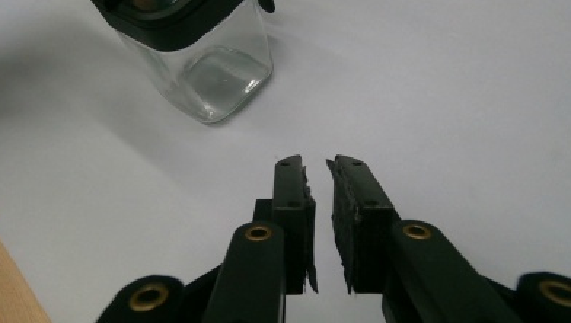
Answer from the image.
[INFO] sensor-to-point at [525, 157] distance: 17.5 cm
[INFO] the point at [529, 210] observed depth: 16.1 cm
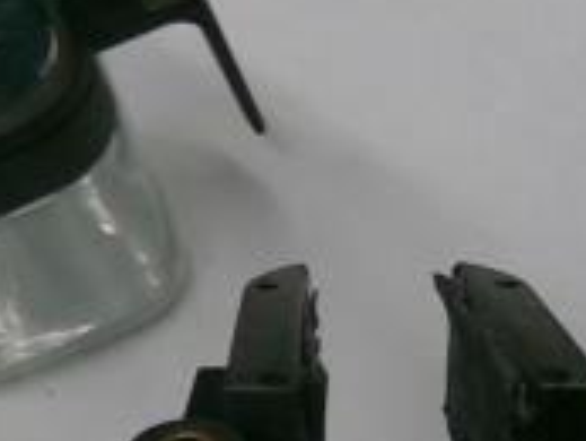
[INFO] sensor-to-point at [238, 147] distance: 22.8 cm
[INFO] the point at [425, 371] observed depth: 18.6 cm
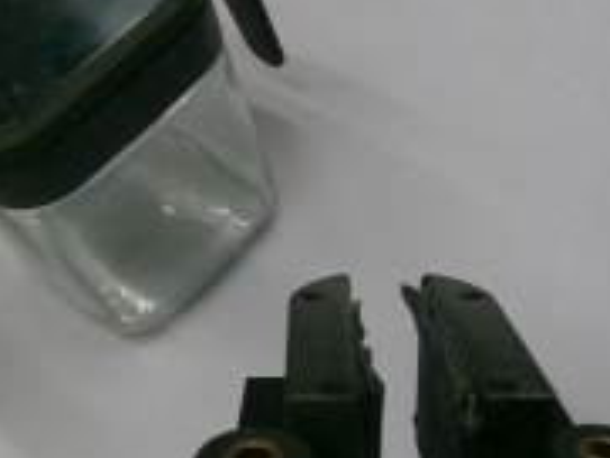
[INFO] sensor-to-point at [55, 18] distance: 17.6 cm
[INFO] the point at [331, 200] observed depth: 24.0 cm
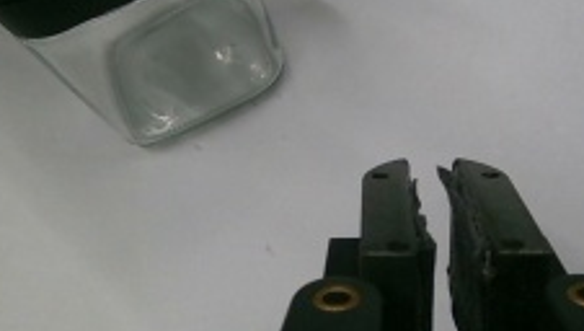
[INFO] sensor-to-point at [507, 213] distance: 8.1 cm
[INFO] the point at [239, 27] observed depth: 20.4 cm
